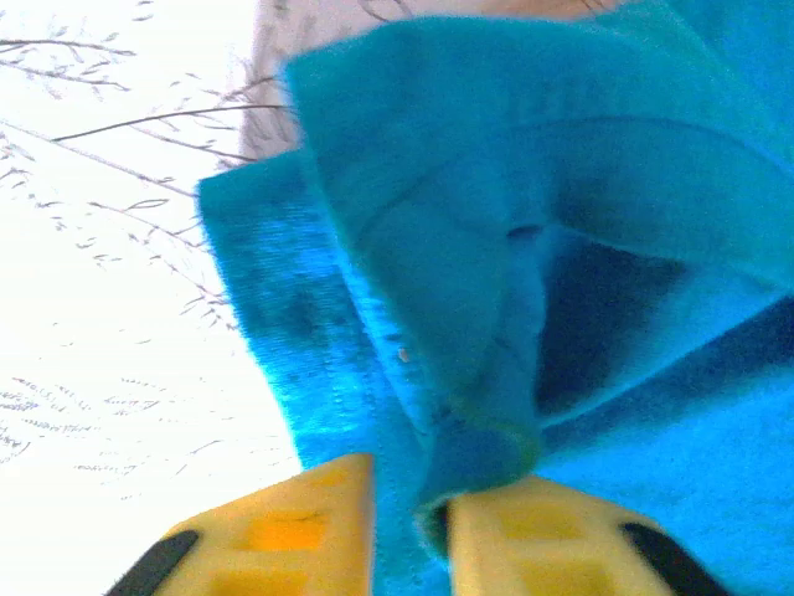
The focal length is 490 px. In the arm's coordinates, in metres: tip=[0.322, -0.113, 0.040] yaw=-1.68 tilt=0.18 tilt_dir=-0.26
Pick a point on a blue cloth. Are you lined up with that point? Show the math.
Blue cloth: pixel (511, 266)
Where the gripper would land: (407, 422)
Gap right in the image ≈ 0.020 m
Gap up in the image ≈ 0.038 m
Image right, in the arm's axes = (cos(yaw), sin(yaw)) = (cos(-1.68), sin(-1.68)) = (-0.109, -0.994)
Image up, in the arm's axes = (-sin(yaw), cos(yaw)) = (0.994, -0.109)
Move = gap right × image right + gap up × image up = 0.020 × (-0.109, -0.994) + 0.038 × (0.994, -0.109) = (0.036, -0.024) m
Goal = tip + move = (0.322, -0.113) + (0.036, -0.024) = (0.358, -0.137) m
Length of the move = √(0.036² + (-0.024)²) = 0.043 m
Lined up (within 0.02 m)? 0.043 ≥ 0.02, so no
